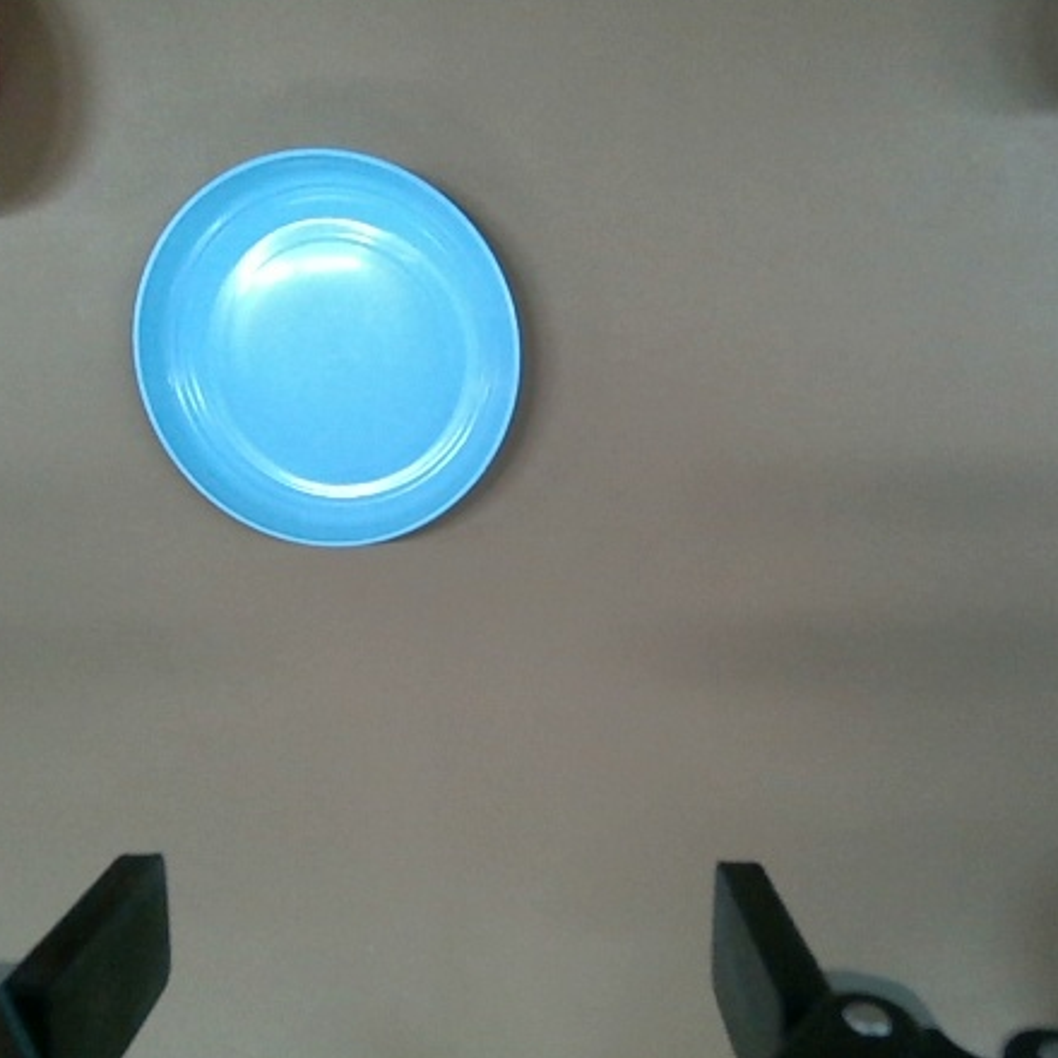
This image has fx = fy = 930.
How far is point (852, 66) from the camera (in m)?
0.446
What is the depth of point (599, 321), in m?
0.483
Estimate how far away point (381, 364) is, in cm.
49.3
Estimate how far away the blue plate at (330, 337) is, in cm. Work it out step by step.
Actual size ≈ 20.1 cm
Edge pixels: (327, 150), (327, 544)
Apparent size = 544 - 150 = 394 px
Depth = focal length * actual size / apparent size = 930 * 20.1 / 394 = 47.4 cm
